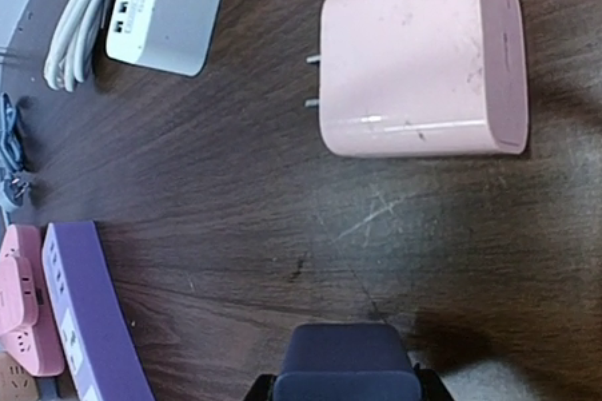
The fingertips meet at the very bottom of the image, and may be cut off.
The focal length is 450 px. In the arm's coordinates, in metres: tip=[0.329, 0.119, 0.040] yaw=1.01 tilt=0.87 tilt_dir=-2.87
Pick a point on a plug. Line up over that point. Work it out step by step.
Plug: pixel (345, 393)
Where the gripper would land: (343, 395)
Gap right in the picture ~ 0.011 m
Gap up in the picture ~ 0.007 m
Picture right, in the arm's axes = (cos(yaw), sin(yaw)) = (cos(1.01), sin(1.01)) = (0.532, 0.847)
Picture up, in the arm's axes = (-sin(yaw), cos(yaw)) = (-0.847, 0.532)
Move = gap right * picture right + gap up * picture up = 0.011 * (0.532, 0.847) + 0.007 * (-0.847, 0.532) = (0.000, 0.013) m
Goal = tip + move = (0.329, 0.119) + (0.000, 0.013) = (0.329, 0.132) m
Length of the move = sqrt(0.000**2 + 0.013**2) = 0.013 m
Lined up to begin with (within 0.02 m)? 0.013 < 0.02, so yes
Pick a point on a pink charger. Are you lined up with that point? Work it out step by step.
Pink charger: pixel (423, 76)
Where the gripper would land: (343, 395)
Gap right in the picture ~ 0.022 m
Gap up in the picture ~ 0.068 m
Picture right, in the arm's axes = (cos(yaw), sin(yaw)) = (cos(1.01), sin(1.01)) = (0.532, 0.847)
Picture up, in the arm's axes = (-sin(yaw), cos(yaw)) = (-0.847, 0.532)
Move = gap right * picture right + gap up * picture up = 0.022 * (0.532, 0.847) + 0.068 * (-0.847, 0.532) = (-0.046, 0.055) m
Goal = tip + move = (0.329, 0.119) + (-0.046, 0.055) = (0.283, 0.174) m
Length of the move = sqrt((-0.046)**2 + 0.055**2) = 0.072 m
Lined up (within 0.02 m)? 0.072 >= 0.02, so no
